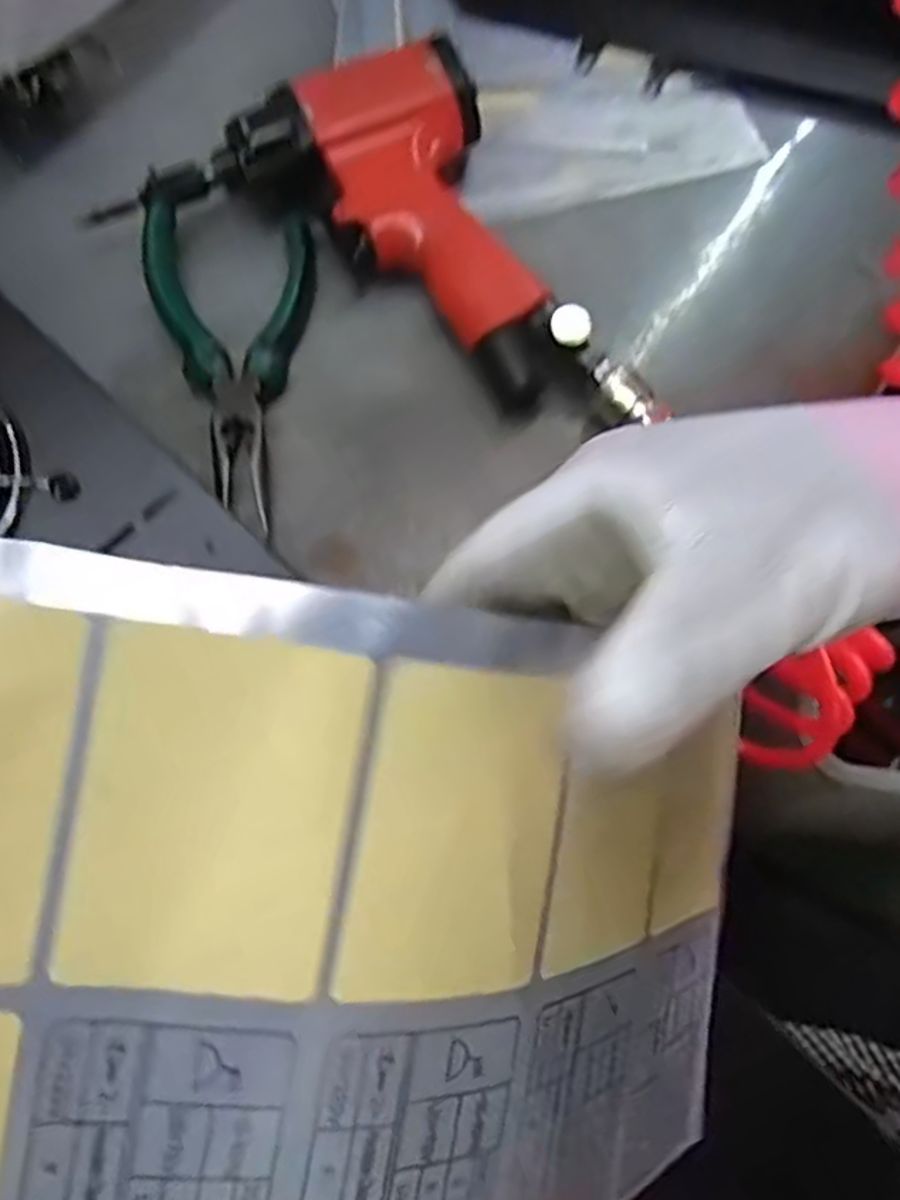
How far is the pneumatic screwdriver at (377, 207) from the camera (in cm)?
38.1
